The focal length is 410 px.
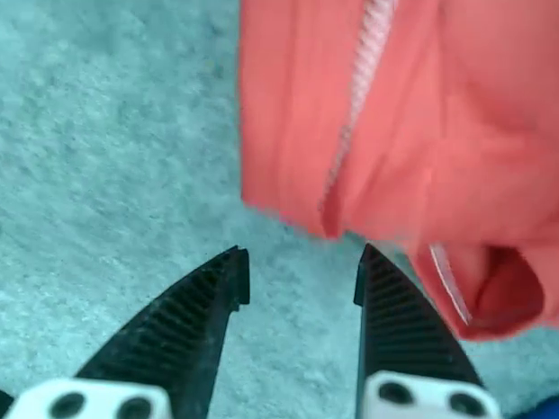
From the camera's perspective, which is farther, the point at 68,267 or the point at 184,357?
the point at 68,267

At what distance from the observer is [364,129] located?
0.395 feet

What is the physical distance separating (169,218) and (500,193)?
11.4cm

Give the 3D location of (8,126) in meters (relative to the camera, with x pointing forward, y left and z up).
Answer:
(0.142, 0.095, 0.029)

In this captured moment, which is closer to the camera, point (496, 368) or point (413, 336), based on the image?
point (413, 336)

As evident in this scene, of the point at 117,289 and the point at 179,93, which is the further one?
the point at 117,289

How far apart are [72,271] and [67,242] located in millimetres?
15

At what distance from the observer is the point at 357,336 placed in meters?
0.19

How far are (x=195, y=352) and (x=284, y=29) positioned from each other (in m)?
0.09

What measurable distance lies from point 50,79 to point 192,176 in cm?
5.5

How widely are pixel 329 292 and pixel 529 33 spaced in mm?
113

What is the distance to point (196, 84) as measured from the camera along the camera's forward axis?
13.0 cm

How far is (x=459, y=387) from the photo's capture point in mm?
78

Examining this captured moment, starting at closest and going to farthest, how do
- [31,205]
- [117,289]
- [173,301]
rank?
[173,301] < [31,205] < [117,289]

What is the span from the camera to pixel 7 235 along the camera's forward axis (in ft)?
0.55

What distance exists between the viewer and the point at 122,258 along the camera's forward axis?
0.556 feet

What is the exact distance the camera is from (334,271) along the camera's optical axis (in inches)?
6.57

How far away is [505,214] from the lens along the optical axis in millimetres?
126

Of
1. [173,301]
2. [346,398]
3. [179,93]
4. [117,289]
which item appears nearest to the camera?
[173,301]

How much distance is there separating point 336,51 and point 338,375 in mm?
153

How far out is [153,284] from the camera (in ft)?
0.58

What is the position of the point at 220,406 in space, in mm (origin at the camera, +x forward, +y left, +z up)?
(218, 31, -105)

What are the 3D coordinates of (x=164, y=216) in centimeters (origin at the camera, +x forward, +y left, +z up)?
(15.7, 4.5, -0.3)
